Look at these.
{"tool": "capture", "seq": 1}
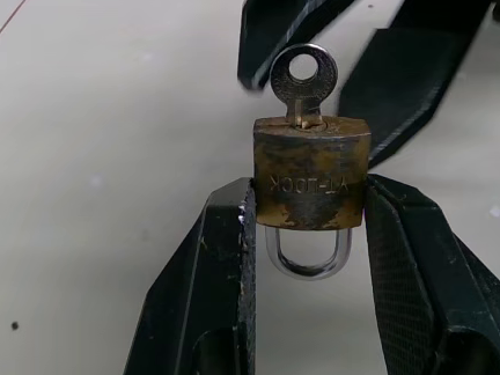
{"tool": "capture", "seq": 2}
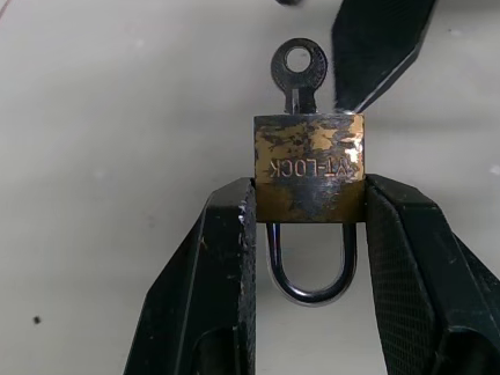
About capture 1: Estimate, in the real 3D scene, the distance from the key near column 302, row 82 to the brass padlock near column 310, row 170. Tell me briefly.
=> That's roughly 0.7 inches.
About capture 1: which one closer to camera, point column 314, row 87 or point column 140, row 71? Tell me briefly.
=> Point column 314, row 87, it seems.
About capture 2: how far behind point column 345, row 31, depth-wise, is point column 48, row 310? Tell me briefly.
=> I'd say 2.5 inches.
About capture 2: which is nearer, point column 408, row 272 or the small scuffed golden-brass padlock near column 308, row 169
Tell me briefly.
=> The closer one is point column 408, row 272.
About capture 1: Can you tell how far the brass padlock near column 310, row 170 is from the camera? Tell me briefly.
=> Depth: 3.7 inches.
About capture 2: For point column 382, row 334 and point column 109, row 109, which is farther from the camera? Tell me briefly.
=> The more distant is point column 109, row 109.
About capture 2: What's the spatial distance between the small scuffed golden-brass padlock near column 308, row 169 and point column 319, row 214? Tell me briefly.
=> roughly 0.4 inches
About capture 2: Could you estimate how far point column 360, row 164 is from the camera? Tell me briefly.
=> It's about 3.8 inches away.
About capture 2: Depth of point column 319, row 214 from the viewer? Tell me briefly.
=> Estimated at 3.8 inches.
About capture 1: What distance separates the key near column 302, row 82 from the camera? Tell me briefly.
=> The depth is 3.6 inches.
